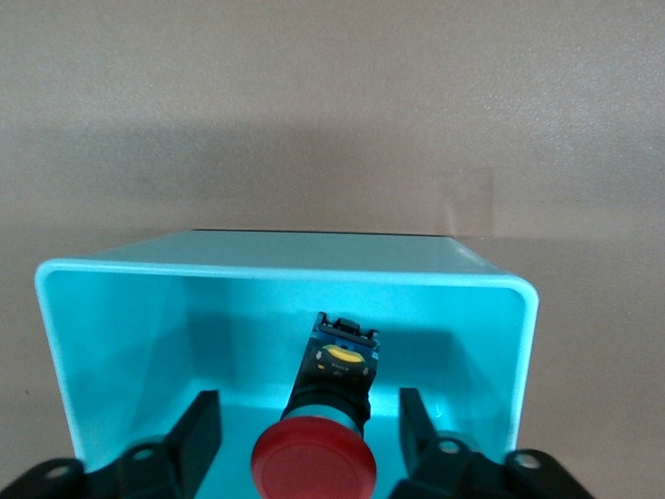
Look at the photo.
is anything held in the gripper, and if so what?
nothing held
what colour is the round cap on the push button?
red
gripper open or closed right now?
open
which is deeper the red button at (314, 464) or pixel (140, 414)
pixel (140, 414)
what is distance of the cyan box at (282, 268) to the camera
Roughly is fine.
roughly 11cm
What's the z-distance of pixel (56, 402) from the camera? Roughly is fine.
roughly 22cm
